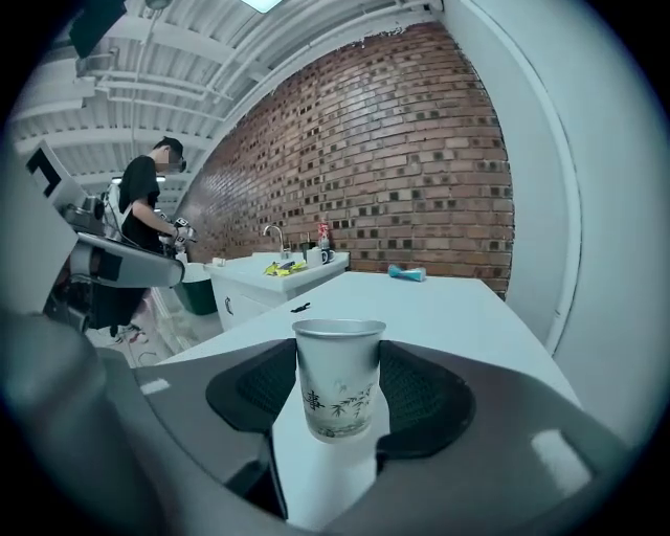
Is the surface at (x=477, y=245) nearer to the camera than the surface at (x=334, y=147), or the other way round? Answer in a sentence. Of the surface at (x=477, y=245) and the surface at (x=334, y=147), the one nearer the lens is the surface at (x=477, y=245).
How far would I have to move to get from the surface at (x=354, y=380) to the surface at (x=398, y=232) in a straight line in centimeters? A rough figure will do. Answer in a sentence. The distance from the surface at (x=354, y=380) to the surface at (x=398, y=232) is 77 centimeters.
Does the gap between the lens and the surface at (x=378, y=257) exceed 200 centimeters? no
